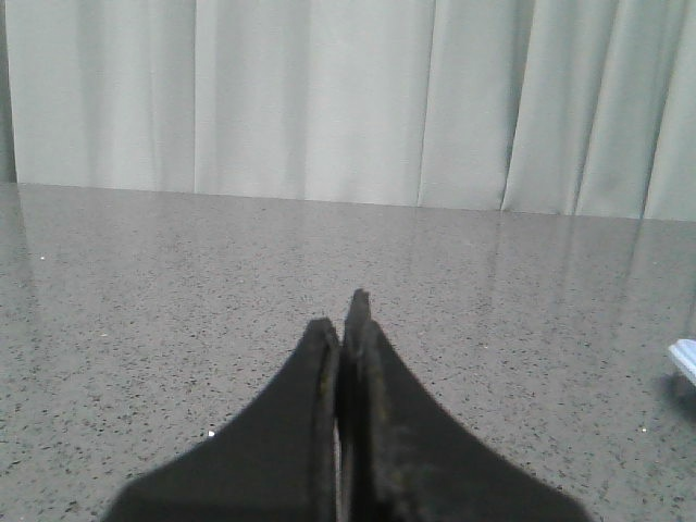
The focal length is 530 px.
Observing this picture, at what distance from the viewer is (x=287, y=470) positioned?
6.1 centimetres

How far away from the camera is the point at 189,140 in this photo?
0.74m

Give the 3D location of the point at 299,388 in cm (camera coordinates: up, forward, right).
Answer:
(-2.4, 8.6, -0.8)

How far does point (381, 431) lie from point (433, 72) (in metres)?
0.68

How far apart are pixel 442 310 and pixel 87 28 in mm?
599

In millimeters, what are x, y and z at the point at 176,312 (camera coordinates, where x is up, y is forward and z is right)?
(-56, 394, -127)

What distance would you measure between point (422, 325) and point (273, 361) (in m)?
0.12

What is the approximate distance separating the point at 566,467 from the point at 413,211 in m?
0.50

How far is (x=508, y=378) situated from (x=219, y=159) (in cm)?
54.6

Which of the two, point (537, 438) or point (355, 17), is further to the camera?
point (355, 17)

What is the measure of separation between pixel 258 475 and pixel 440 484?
0.068ft

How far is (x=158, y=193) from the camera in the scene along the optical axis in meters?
0.77

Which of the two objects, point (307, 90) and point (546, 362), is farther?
point (307, 90)

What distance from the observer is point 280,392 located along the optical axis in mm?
85

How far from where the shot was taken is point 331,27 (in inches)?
27.41

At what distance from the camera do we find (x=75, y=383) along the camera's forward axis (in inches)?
11.91

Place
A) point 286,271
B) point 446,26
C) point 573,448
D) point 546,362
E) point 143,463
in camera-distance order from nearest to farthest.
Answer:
1. point 143,463
2. point 573,448
3. point 546,362
4. point 286,271
5. point 446,26

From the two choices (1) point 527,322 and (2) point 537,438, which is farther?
(1) point 527,322

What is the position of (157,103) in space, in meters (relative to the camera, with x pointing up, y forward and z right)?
(0.181, 0.729, -0.261)

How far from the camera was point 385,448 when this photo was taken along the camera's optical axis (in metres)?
0.07

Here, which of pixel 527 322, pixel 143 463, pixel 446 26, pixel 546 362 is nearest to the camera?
pixel 143 463

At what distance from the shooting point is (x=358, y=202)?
2.515ft

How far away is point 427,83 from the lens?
0.71 meters
